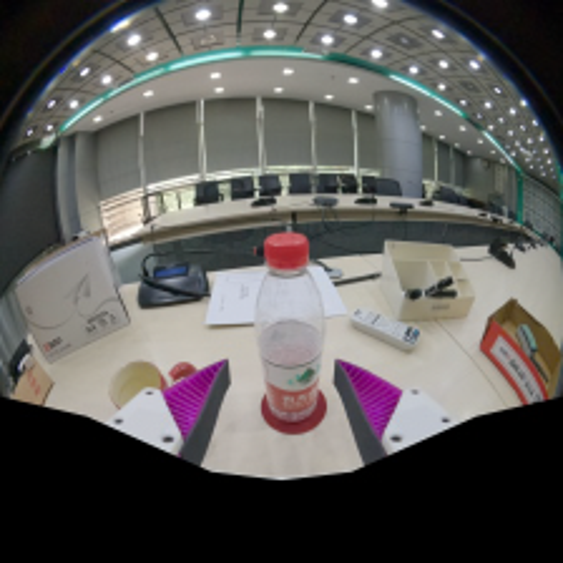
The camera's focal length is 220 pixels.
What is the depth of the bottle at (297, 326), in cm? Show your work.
Real span: about 5.4 cm
Edge pixels: (257, 326), (322, 326)
Span in pixels = 322 - 257 = 65 px
Distance from the camera = focal length * real span / span in pixels = 220 * 5.4 / 65 = 18.3 cm
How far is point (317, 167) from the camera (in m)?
5.01
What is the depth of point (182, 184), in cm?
409.2
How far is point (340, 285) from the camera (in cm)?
55.0
